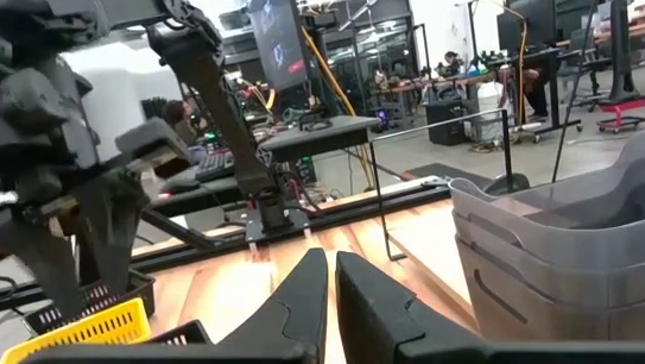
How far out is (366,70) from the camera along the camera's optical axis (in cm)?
461.1

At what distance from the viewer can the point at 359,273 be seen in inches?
3.37

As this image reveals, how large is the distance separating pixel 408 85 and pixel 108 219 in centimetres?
470.1

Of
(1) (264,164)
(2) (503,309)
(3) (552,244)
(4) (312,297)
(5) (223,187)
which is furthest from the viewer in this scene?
(5) (223,187)

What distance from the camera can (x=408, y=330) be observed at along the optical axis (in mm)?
62

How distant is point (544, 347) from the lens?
3.5 centimetres

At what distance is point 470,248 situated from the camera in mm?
295

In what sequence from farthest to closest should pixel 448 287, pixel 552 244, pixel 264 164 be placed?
1. pixel 264 164
2. pixel 448 287
3. pixel 552 244

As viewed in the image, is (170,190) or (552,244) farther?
(170,190)

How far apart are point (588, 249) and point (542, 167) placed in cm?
330.3

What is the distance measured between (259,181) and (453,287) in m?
0.39

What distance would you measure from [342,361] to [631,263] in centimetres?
26.6

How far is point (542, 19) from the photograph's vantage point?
3690mm

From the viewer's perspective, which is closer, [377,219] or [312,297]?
[312,297]

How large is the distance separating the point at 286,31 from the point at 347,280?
1.16 metres

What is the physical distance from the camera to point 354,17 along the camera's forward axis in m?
4.45

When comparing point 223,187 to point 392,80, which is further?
point 392,80

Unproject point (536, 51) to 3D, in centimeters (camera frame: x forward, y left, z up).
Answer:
(370.7, -196.8, 119.9)

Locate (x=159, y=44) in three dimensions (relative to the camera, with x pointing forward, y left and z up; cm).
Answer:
(51.6, 22.3, 18.7)

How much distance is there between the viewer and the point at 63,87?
28.3cm

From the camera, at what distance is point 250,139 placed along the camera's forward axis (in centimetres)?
65.0

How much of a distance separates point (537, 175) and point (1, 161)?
3.27 metres

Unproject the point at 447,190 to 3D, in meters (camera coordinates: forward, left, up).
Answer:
(0.788, -0.248, -0.019)
